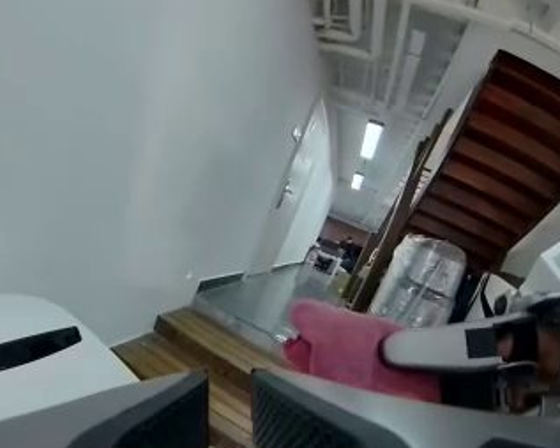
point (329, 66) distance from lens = 8.6 ft.
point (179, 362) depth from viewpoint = 3.8 ft.
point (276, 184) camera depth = 7.7 ft.
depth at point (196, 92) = 3.3 ft.
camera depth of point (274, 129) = 6.2 ft.
